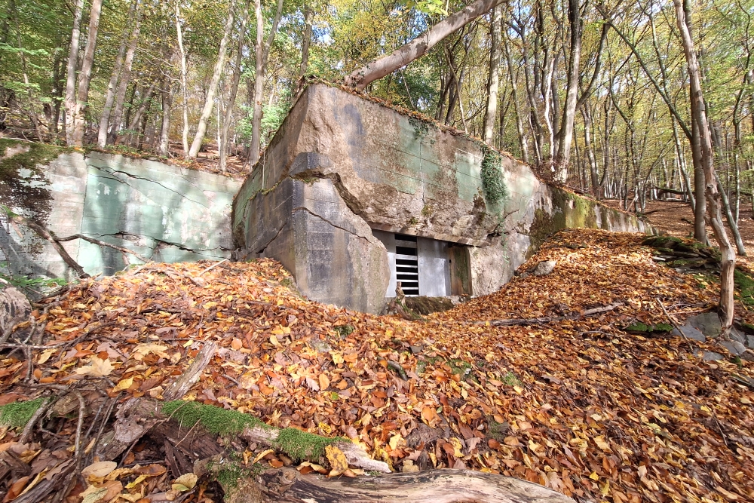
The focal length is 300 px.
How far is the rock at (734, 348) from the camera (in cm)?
383.4
